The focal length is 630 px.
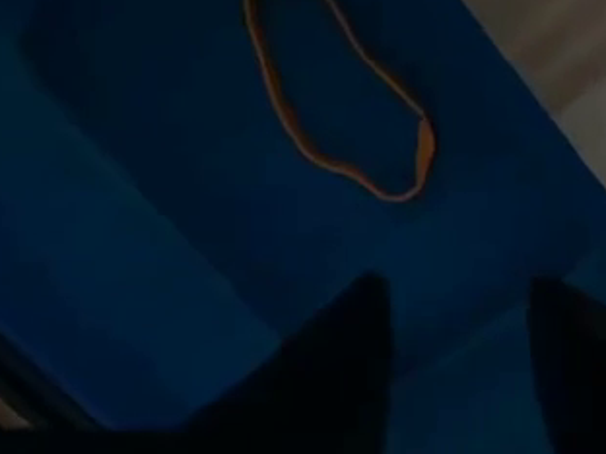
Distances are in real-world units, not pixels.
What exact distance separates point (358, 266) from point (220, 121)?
0.06m

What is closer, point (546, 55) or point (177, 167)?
point (546, 55)

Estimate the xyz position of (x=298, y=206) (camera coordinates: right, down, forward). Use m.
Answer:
(-0.001, -0.007, 0.201)

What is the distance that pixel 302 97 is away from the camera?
187 millimetres

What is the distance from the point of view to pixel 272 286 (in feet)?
0.70

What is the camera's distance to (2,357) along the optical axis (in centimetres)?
22.3

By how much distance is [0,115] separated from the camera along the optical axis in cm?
19.3

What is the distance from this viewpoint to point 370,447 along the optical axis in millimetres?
80

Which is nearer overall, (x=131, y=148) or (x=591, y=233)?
(x=591, y=233)

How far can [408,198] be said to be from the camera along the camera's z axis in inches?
7.52

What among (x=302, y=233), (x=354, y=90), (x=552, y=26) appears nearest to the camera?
(x=552, y=26)

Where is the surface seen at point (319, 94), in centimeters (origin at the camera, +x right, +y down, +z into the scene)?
(0.5, -3.9, 18.6)

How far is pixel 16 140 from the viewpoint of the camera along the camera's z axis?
0.19 metres

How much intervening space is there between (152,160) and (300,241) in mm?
52

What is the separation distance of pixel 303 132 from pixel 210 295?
6.5cm

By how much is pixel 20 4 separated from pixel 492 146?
14.3 centimetres

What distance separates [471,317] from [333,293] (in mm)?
46

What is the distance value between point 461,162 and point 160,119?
0.304 feet

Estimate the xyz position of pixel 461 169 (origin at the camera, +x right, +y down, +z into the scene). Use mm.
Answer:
(48, -17, 184)

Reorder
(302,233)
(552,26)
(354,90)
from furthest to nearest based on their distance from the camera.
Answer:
(302,233)
(354,90)
(552,26)

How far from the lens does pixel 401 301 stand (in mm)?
205

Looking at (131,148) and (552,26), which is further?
(131,148)

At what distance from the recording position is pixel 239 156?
0.652 feet
